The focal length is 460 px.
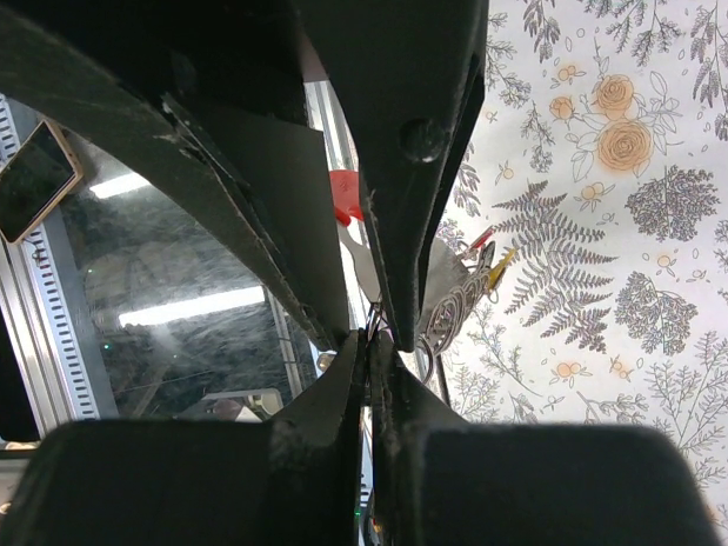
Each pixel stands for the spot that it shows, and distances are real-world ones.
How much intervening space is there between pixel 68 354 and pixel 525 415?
22.56 inches

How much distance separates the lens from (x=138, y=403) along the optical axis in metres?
0.58

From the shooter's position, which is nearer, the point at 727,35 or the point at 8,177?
the point at 727,35

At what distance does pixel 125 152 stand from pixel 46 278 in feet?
2.10

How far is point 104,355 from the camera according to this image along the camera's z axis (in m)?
0.59

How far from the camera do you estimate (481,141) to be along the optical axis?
0.40 m

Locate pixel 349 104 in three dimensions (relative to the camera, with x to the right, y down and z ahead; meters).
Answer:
(-0.002, -0.024, 0.067)

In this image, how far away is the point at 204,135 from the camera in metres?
0.08

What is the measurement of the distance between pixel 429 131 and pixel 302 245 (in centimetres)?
5.4

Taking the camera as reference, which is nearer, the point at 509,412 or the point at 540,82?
the point at 540,82

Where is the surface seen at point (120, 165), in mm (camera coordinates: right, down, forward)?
(-279, -123, 530)

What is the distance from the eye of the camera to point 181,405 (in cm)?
55.9

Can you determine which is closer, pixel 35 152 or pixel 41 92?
pixel 41 92

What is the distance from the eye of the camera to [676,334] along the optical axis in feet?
1.22

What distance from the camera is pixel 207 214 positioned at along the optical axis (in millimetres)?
95

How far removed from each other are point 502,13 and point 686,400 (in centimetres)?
35.6

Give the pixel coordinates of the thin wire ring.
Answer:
(371,334)

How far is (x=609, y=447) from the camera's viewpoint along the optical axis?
0.03 metres
